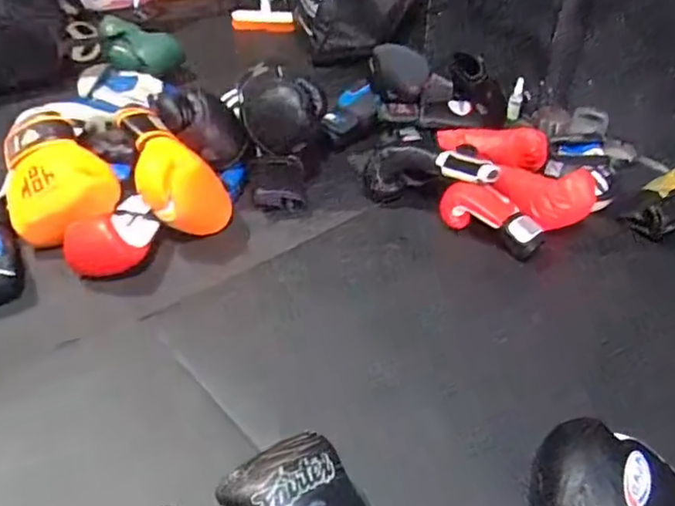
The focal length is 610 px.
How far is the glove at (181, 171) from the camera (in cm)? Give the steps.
Edges: (114, 116), (220, 232)
Real size: about 30.9 cm
Size in pixels = sqrt((220 - 114)^2 + (232 - 116)^2) = 157 px
Depth = focal length * real size / size in pixels = 610 * 30.9 / 157 = 120.1 cm
